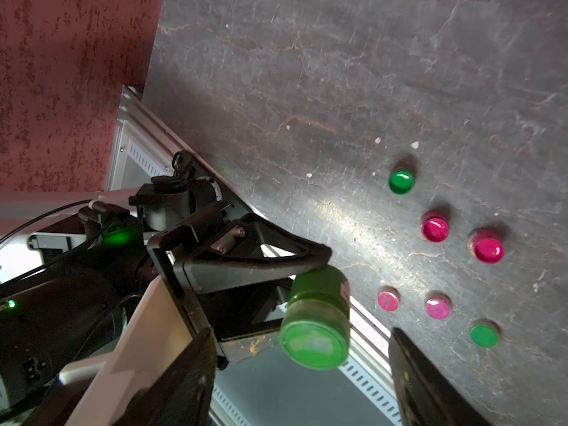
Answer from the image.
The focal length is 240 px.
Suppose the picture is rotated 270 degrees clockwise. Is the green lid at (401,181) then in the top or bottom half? top
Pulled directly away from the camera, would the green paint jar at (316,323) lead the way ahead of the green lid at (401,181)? no
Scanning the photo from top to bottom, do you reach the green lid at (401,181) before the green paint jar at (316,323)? yes
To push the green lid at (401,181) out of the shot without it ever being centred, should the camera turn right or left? left
